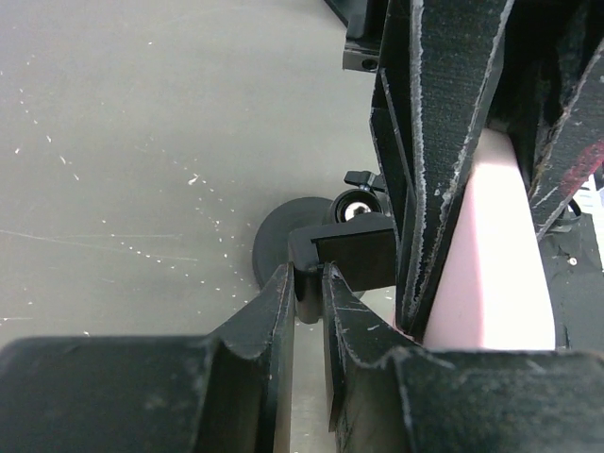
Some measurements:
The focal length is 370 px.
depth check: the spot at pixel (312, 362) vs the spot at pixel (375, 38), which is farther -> I think the spot at pixel (312, 362).
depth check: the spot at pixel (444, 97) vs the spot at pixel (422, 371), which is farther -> I think the spot at pixel (444, 97).
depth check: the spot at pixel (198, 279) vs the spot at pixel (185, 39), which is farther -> I think the spot at pixel (185, 39).
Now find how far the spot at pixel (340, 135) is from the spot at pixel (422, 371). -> approx 37.9 centimeters
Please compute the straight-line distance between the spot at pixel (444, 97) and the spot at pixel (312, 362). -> About 28.5 centimeters, straight-line.
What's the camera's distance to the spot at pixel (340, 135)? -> Estimated at 39.4 centimeters.
